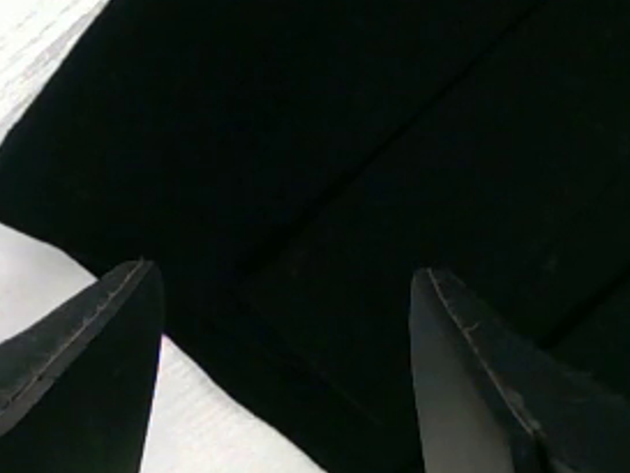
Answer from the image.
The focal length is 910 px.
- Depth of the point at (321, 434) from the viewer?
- The depth is 0.25 m.
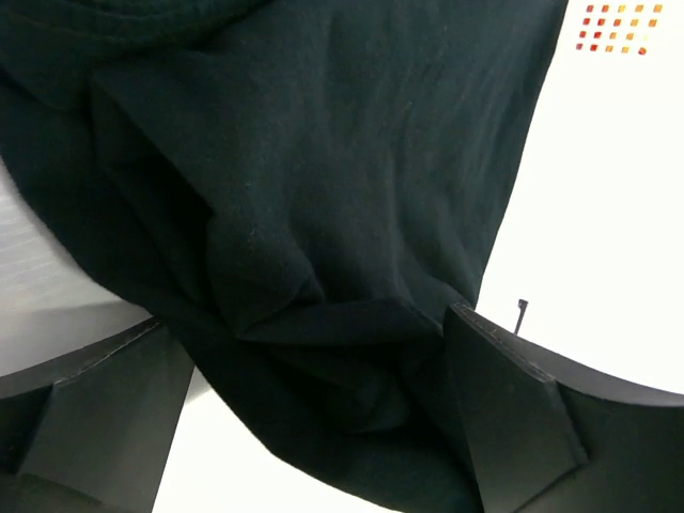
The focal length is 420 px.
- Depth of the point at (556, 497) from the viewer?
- The depth is 0.08 m.
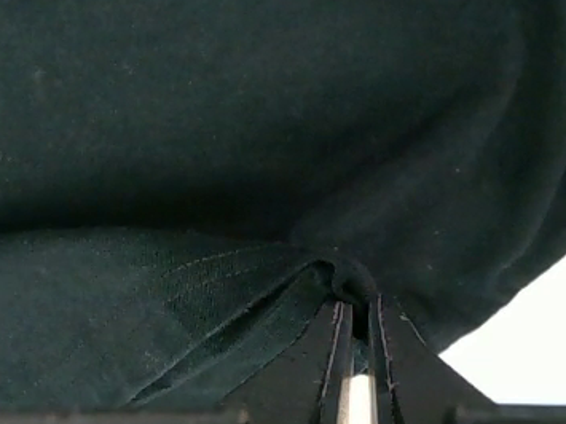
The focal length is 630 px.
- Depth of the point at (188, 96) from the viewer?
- The depth is 0.20 m.
